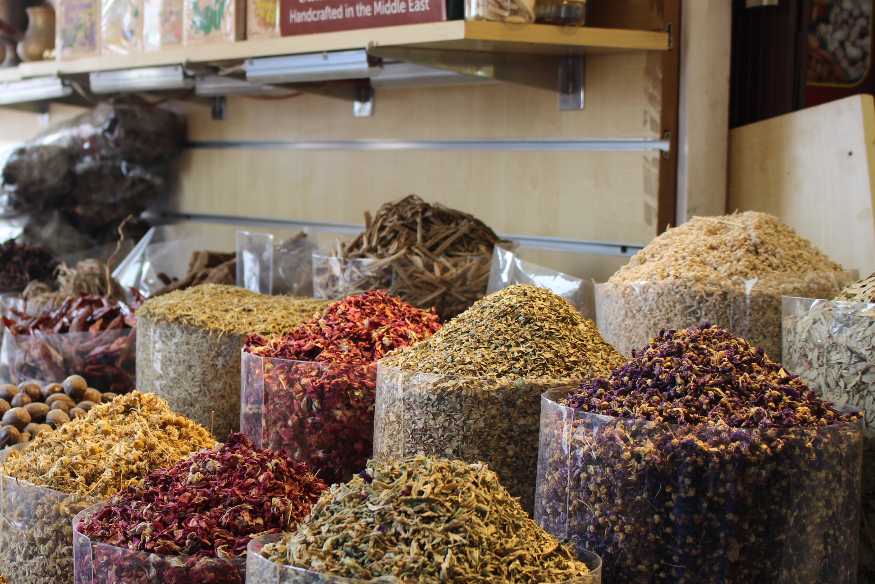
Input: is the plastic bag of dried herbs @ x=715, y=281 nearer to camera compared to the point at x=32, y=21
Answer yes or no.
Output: yes
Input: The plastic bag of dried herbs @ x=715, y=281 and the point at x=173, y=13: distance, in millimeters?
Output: roughly 1669 millimeters
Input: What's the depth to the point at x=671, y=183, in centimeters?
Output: roughly 295.0 centimeters
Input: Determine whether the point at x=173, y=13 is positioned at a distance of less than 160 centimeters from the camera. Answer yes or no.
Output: no
